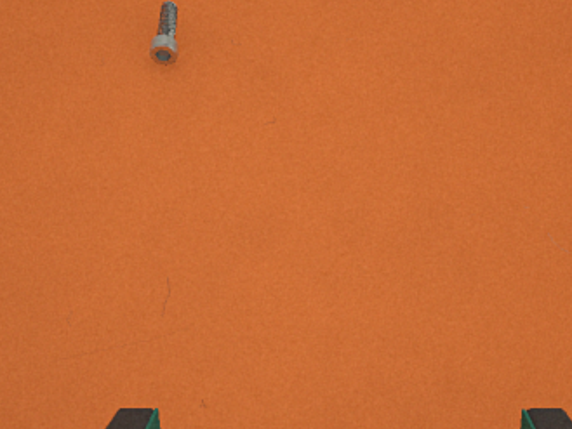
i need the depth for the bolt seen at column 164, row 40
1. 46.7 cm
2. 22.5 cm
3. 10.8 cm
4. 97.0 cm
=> 2. 22.5 cm
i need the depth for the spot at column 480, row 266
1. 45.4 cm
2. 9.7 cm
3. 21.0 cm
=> 3. 21.0 cm
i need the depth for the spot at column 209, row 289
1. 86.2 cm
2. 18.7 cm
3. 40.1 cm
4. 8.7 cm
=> 2. 18.7 cm
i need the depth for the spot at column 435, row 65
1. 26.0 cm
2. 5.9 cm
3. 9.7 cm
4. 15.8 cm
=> 1. 26.0 cm
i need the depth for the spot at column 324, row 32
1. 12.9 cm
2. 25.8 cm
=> 2. 25.8 cm
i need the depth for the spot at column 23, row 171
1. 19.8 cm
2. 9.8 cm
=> 1. 19.8 cm
